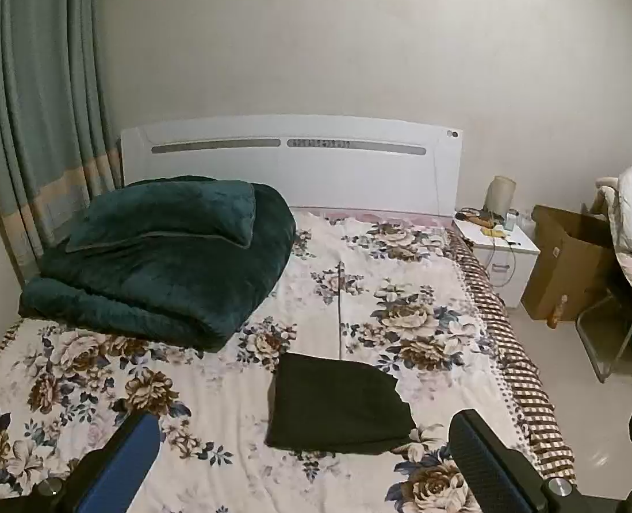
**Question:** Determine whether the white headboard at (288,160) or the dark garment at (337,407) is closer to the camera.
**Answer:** The dark garment

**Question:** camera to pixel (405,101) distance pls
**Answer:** 161.7 centimetres

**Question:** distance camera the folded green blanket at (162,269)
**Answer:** 96.0 centimetres

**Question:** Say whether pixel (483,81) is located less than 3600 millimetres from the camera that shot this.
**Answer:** Yes

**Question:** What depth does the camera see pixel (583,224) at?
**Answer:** 186.1 centimetres

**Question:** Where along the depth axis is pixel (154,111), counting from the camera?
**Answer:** 162.3 centimetres

